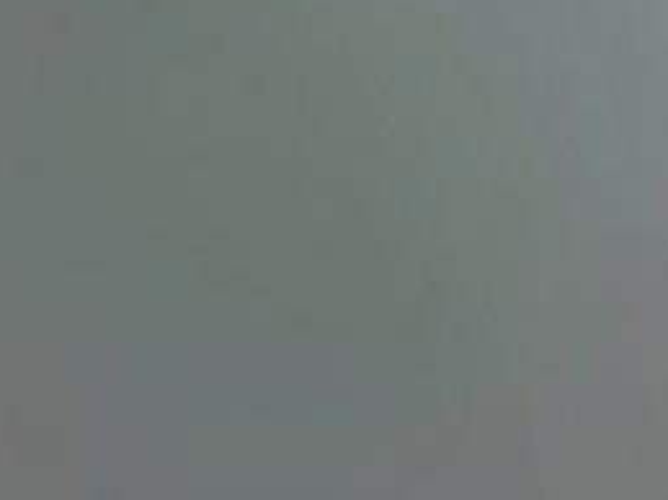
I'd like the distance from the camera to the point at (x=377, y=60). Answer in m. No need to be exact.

The distance from the camera to the point at (x=377, y=60) is 0.32 metres.

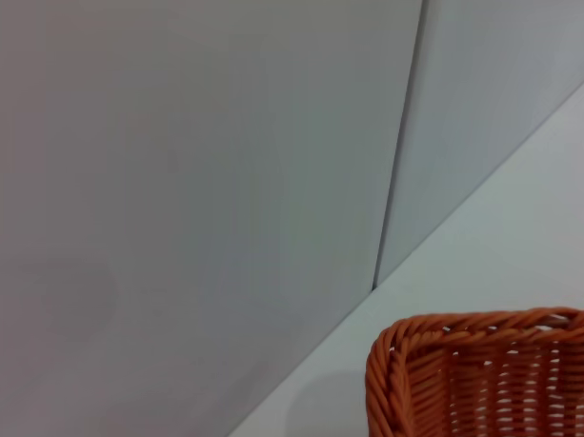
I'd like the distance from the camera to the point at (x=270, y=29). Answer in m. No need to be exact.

The distance from the camera to the point at (x=270, y=29) is 0.18 metres.

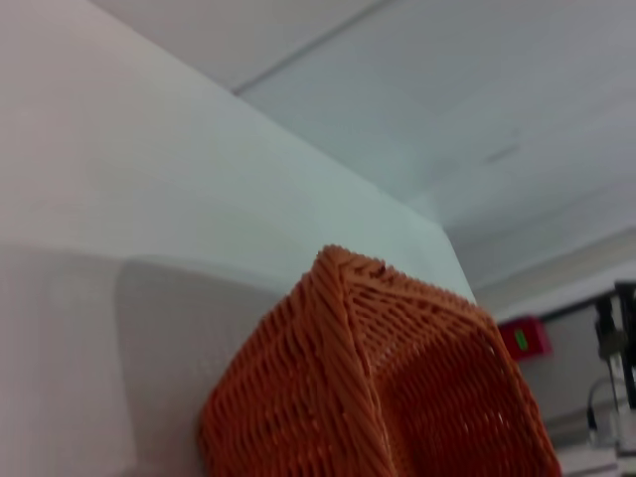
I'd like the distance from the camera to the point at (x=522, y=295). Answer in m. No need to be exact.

The distance from the camera to the point at (x=522, y=295) is 1.25 metres.

